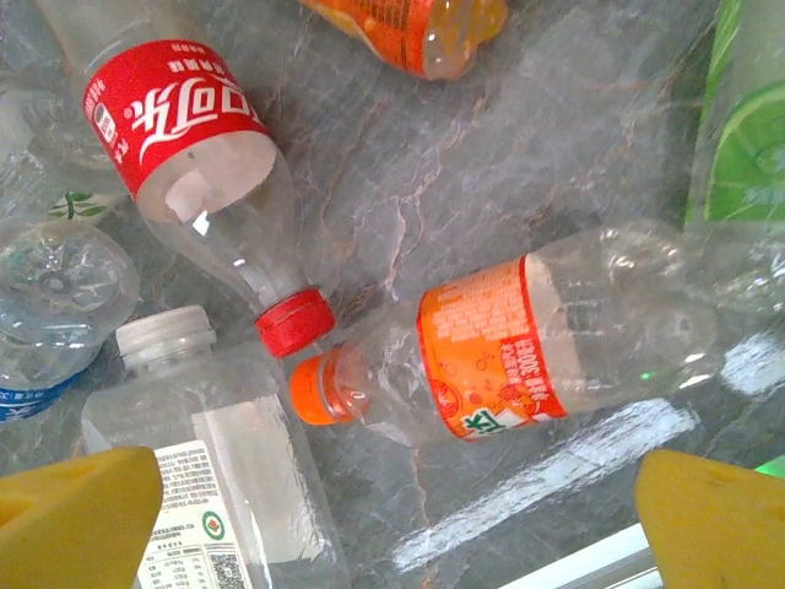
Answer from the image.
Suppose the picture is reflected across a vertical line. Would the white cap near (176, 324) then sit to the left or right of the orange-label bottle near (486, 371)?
right

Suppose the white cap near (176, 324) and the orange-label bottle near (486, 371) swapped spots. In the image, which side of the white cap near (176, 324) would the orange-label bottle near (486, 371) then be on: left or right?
left

